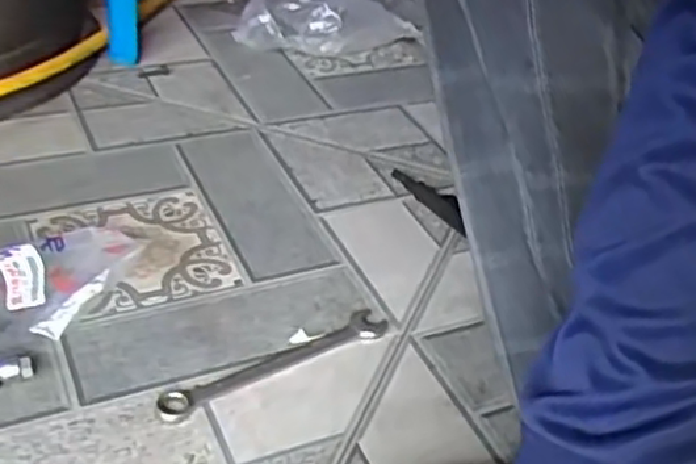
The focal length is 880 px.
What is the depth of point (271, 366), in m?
0.66
